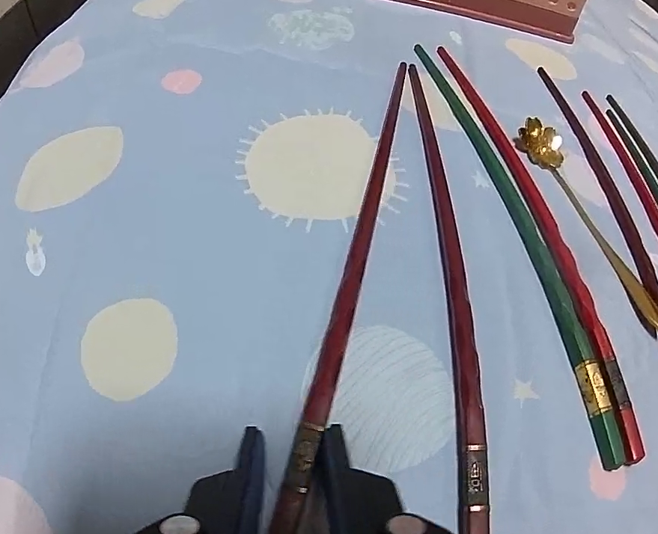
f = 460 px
Q: Q: distance between point x=385, y=185 and point x=352, y=40?
(1) 9.9 in
(2) 20.7 in
(3) 4.8 in
A: 3
Q: The tablecloth at pixel x=142, y=171 and point x=265, y=428: distance?
(1) 7.5 in
(2) 4.5 in
(3) 2.7 in
A: 2
Q: What distance is the tablecloth at pixel x=142, y=171 from the camera at?
(1) 6.8 in
(2) 24.8 in
(3) 13.0 in
A: 1
